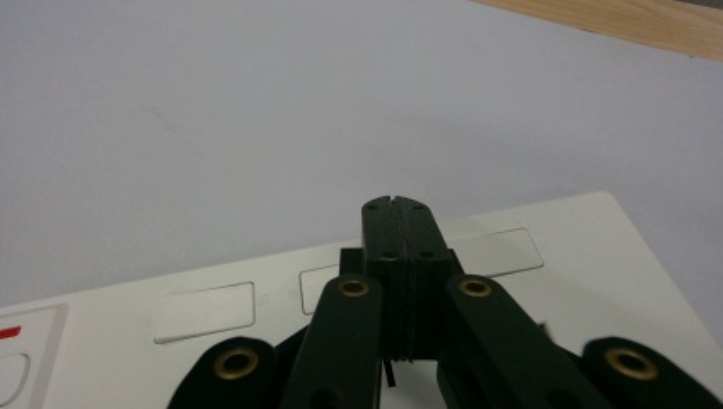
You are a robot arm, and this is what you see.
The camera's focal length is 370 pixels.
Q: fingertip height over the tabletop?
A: 3.3 centimeters
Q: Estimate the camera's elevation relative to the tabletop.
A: 13.0 centimeters
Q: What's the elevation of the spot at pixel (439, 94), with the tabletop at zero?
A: 0.0 centimeters
